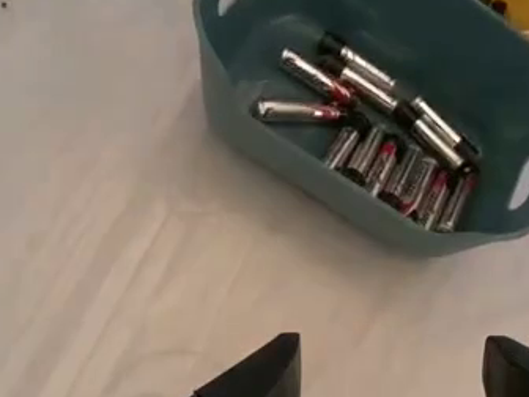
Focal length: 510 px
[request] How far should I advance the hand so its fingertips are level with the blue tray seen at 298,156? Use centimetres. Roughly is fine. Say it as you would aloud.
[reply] Ten centimetres
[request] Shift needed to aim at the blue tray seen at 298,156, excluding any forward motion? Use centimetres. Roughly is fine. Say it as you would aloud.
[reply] Two centimetres to the left and three centimetres up
